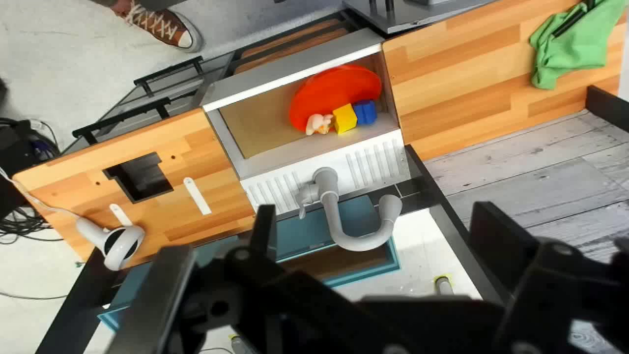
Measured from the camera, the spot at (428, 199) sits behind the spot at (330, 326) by 0.56 m.
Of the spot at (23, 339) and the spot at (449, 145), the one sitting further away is the spot at (23, 339).
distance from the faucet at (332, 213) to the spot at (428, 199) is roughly 0.17 m
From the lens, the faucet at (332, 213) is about 0.65 m away.
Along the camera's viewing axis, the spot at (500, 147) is 0.71 m out.
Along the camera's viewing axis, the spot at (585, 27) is 0.58 m out.
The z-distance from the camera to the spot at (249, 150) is 0.78 m.
